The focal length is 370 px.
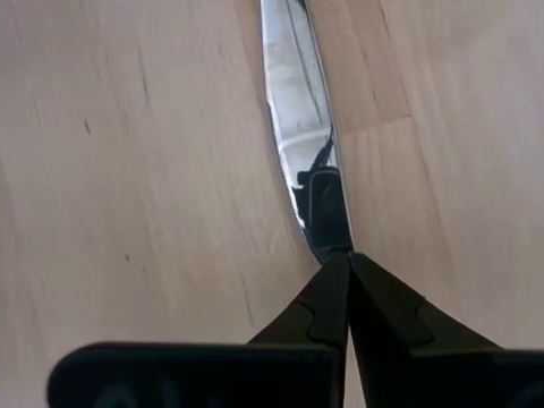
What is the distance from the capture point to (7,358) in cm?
13.0

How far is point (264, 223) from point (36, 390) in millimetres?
95

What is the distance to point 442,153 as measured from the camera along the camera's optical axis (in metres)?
0.111

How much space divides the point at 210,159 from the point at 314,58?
0.047 meters

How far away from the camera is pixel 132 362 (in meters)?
0.037

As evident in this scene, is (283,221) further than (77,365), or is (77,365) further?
(283,221)

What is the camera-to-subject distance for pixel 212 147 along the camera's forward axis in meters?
0.124

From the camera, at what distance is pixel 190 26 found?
0.126 metres

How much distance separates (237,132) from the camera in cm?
12.2

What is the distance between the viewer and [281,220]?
0.119 meters

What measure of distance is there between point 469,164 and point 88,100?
0.422 ft

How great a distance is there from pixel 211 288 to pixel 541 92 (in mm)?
122

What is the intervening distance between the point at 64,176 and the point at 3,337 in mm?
58

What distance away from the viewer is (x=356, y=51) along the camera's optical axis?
116mm

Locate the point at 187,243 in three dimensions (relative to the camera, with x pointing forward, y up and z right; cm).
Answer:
(12.4, -1.3, -2.8)

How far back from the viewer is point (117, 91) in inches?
5.10

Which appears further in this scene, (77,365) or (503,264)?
(503,264)

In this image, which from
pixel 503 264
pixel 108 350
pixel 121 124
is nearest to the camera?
pixel 108 350

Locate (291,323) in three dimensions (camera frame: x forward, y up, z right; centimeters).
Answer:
(6.4, -2.1, 0.4)

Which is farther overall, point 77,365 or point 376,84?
point 376,84

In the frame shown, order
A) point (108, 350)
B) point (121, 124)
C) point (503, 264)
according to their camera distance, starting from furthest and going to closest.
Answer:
point (121, 124)
point (503, 264)
point (108, 350)

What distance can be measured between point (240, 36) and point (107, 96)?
50 mm

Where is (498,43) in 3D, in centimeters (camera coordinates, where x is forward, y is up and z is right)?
(10.9, 5.0, 7.1)
